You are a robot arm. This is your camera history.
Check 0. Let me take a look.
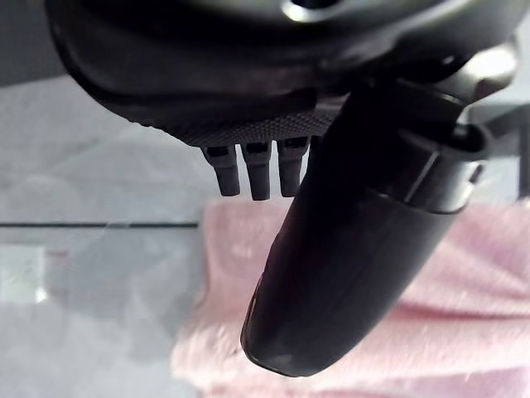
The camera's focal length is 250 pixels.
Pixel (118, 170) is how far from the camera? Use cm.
approximately 35.7cm
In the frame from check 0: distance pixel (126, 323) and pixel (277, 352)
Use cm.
approximately 35.0cm
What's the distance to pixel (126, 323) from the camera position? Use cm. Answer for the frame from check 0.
approximately 33.9cm
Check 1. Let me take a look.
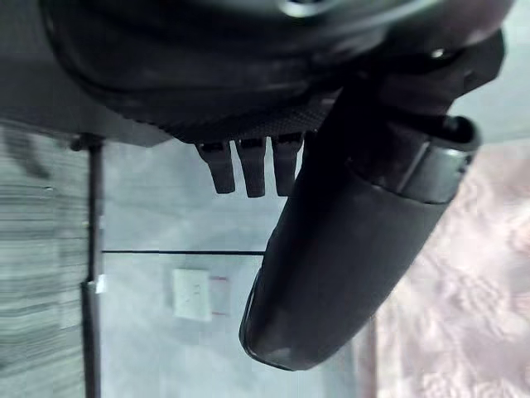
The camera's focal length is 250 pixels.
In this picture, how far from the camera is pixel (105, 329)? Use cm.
approximately 59.9cm
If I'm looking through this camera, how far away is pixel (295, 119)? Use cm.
approximately 6.7cm
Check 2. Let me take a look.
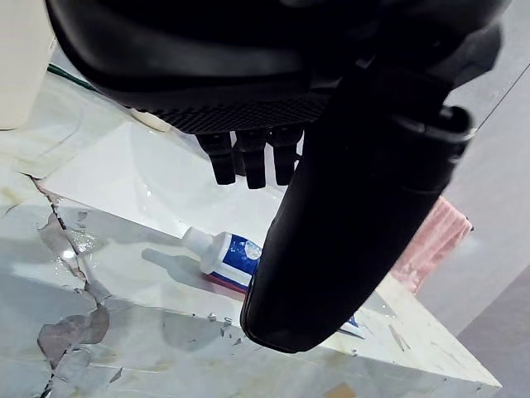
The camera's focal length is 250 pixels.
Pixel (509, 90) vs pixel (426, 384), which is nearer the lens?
pixel (426, 384)
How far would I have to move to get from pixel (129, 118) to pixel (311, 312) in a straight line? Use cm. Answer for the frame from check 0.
approximately 7.1cm
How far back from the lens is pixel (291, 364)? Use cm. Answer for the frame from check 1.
approximately 7.1cm
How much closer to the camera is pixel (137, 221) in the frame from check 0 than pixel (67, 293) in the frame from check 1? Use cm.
26.9cm
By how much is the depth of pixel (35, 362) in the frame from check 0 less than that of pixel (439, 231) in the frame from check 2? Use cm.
43.5cm
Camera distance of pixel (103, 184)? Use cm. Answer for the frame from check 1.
approximately 67.7cm
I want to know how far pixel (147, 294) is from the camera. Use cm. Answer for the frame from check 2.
approximately 13.6cm
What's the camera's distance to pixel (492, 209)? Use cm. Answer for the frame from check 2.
approximately 88.0cm
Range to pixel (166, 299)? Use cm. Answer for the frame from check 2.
approximately 14.2cm
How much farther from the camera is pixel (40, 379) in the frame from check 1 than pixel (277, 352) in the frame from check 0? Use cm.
49.9cm
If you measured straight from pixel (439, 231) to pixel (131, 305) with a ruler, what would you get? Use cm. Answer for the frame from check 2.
approximately 87.3cm
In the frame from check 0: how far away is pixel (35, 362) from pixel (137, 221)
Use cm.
approximately 24.7cm
